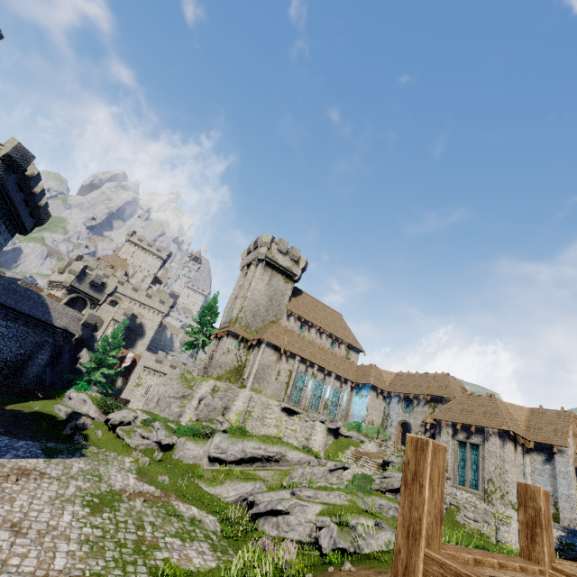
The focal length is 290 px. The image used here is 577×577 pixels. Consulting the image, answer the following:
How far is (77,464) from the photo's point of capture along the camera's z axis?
15.0 m

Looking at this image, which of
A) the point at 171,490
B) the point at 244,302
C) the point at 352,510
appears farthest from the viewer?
the point at 244,302

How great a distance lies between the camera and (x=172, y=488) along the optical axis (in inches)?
622

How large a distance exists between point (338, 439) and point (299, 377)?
7.94 meters

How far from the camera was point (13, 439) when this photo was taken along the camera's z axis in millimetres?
15992

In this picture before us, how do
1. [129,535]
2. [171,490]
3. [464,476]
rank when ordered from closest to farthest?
[129,535], [171,490], [464,476]

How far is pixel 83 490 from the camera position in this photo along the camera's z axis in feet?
39.8

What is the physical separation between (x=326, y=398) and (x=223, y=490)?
2088cm

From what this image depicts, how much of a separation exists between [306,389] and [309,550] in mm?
22310

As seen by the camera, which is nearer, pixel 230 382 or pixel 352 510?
pixel 352 510

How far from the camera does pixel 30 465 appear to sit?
12.9 meters

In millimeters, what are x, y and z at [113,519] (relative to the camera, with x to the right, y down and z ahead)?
(-6434, 8485, 10586)

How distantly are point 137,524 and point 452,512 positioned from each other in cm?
2446

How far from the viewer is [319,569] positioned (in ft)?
33.2

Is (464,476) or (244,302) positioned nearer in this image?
(464,476)

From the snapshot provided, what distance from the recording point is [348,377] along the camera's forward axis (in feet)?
128

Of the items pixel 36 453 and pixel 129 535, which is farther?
pixel 36 453

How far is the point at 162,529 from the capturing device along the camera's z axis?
36.4ft

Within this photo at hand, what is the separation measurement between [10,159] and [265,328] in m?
27.3

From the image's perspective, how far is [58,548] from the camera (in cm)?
800

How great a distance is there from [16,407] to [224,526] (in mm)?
22810

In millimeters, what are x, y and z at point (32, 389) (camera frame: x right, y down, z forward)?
(-27353, 10720, 30766)

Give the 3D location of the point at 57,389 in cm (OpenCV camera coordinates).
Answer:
(-2556, 1121, 3189)
